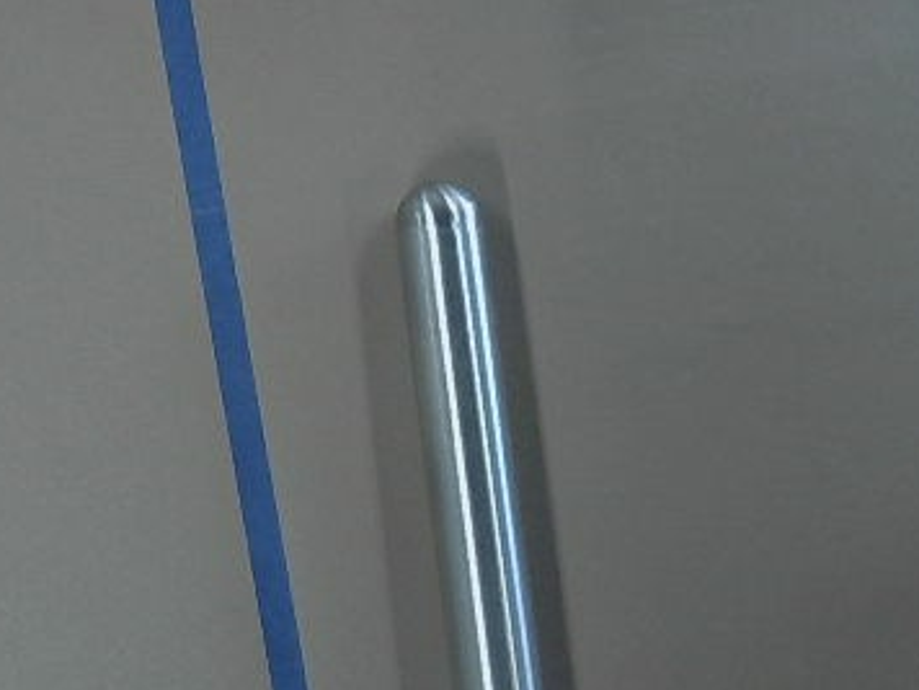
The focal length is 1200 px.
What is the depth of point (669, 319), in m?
0.35
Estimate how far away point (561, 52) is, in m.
0.35
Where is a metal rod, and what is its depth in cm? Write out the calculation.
Position in the image: (442, 239)
Edges: (434, 509), (513, 499)
Apparent size = sqrt((513 - 434)^2 + (509 - 499)^2) = 80 px
Real size ≈ 2.2 cm
Depth = focal length * real size / apparent size = 1200 * 2.2 / 80 = 33.0 cm
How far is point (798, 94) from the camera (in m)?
0.35
